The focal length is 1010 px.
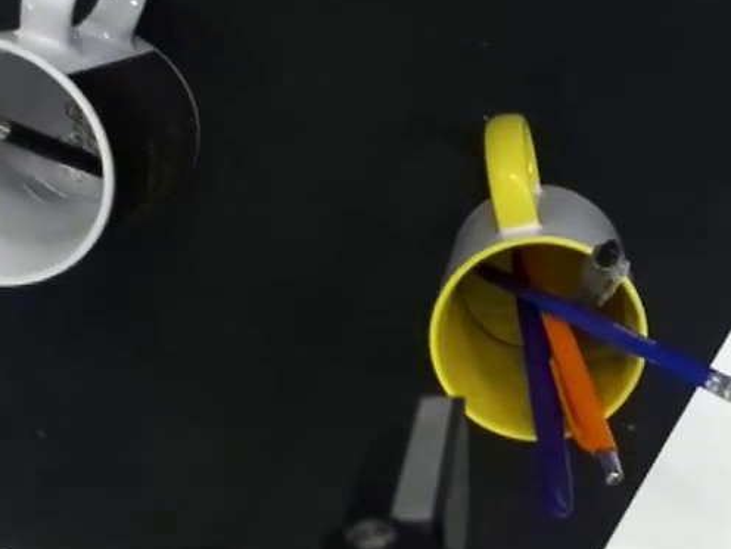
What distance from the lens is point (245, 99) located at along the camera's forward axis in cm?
46.2

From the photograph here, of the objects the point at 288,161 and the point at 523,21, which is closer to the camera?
the point at 523,21

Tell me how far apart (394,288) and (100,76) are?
0.520 feet

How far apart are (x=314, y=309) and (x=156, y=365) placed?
8.2 centimetres

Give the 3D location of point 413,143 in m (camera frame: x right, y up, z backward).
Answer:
(0.022, 0.058, -0.455)

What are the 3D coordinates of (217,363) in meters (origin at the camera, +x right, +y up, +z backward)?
(-0.069, -0.043, -0.501)

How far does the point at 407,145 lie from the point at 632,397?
6.36 inches

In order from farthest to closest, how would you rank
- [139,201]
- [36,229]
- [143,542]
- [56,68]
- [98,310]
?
[143,542], [98,310], [36,229], [139,201], [56,68]

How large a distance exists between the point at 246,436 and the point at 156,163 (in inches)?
5.98

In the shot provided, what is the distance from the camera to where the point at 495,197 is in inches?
14.56

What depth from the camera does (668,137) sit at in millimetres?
436

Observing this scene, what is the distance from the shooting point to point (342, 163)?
46.3 centimetres

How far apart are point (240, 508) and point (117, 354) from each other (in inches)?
3.83

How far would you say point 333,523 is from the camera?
516 millimetres

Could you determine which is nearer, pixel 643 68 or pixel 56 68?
pixel 56 68

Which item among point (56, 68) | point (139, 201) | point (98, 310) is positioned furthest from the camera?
point (98, 310)

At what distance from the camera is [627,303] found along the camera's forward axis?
369mm

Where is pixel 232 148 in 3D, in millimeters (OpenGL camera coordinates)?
(-57, 56, -470)

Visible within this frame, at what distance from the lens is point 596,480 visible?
48.9 cm

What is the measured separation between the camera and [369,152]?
460 mm

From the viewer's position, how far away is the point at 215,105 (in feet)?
1.526

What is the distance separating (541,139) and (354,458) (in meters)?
0.182

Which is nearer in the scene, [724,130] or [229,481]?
[724,130]
